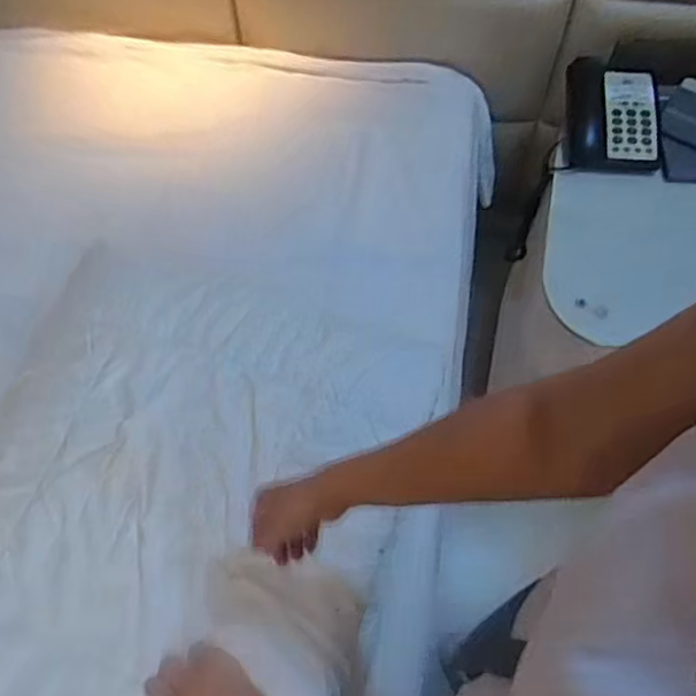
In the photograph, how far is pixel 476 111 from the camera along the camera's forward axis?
1291 mm

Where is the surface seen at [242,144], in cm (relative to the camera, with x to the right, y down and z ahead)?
(-20.1, -39.0, 131.0)

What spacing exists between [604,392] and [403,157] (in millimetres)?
988

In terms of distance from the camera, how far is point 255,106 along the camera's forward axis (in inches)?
50.37

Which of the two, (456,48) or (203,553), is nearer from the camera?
(203,553)

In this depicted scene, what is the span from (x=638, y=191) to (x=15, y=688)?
3.517 feet

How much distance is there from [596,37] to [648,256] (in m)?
0.406

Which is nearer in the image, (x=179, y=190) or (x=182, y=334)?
(x=182, y=334)

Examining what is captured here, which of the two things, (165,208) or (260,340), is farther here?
(165,208)

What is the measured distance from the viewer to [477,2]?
113.7 centimetres

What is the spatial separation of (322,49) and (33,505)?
0.952 meters

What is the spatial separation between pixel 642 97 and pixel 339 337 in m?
0.665

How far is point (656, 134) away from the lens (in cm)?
110.8

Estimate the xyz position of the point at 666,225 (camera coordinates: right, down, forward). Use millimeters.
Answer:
(496, -190, 1066)

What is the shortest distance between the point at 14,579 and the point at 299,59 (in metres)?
0.962

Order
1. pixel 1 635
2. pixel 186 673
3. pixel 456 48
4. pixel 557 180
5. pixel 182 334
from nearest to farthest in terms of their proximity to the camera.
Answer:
pixel 186 673 < pixel 1 635 < pixel 182 334 < pixel 557 180 < pixel 456 48

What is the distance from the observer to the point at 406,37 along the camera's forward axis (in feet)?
3.949

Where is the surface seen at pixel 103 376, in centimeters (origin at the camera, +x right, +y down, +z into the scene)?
(-30.5, 3.5, 85.7)

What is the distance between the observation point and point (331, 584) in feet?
2.489

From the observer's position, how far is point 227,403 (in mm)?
817

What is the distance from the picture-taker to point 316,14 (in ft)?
3.993

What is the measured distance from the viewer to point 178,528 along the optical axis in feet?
2.570

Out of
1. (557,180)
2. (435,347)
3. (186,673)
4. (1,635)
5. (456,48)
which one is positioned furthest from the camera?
(456,48)
